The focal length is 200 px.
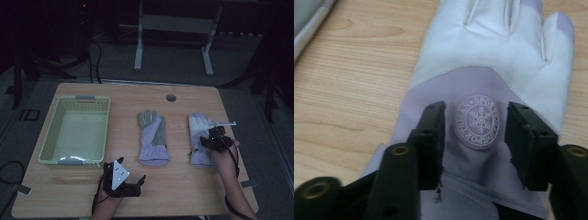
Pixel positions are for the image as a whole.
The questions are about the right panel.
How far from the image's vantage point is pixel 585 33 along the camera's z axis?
0.561 ft

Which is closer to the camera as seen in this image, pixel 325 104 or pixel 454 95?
pixel 454 95

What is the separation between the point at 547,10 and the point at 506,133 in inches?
6.26

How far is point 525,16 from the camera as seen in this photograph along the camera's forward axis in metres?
0.122

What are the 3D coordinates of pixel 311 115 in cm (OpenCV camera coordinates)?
(-9.9, 0.5, 16.0)

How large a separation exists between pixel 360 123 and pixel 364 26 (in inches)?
3.68

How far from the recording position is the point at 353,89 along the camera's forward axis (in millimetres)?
166

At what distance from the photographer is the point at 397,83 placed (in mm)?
165

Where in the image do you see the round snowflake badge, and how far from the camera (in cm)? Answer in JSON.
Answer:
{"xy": [476, 122], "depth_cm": 9.6}

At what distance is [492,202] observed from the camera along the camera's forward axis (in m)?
0.084

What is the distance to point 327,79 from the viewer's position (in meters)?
0.171

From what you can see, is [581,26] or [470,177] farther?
[581,26]

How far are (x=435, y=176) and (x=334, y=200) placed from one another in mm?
33

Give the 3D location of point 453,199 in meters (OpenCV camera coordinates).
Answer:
(0.005, 0.038, 0.084)

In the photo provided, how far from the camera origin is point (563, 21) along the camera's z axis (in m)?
0.120

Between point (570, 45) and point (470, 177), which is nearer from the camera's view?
point (470, 177)

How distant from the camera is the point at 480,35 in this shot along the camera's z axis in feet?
0.383

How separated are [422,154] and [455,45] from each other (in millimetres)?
72
